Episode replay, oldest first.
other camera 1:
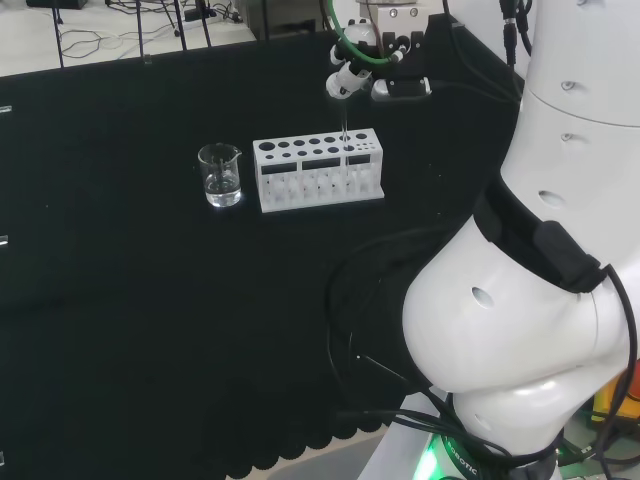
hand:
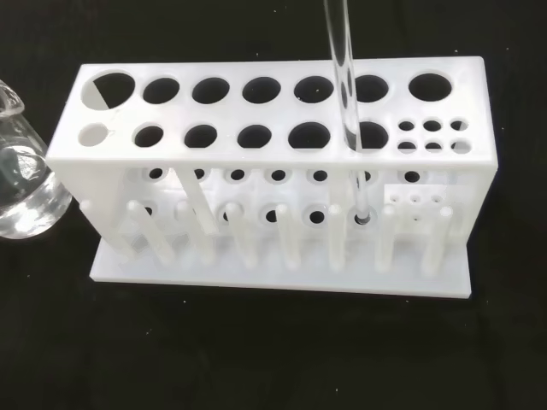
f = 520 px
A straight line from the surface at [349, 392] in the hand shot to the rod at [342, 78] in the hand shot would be 0.166 m long.
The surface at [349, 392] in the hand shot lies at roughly 0.280 m from the camera.
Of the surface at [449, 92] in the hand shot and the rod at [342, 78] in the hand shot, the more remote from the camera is the surface at [449, 92] in the hand shot.
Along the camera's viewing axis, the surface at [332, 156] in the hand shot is 0.250 m out.
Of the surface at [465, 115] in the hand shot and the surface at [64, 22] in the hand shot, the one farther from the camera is the surface at [64, 22] in the hand shot.
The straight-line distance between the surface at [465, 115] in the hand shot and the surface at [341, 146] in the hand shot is 0.061 m.
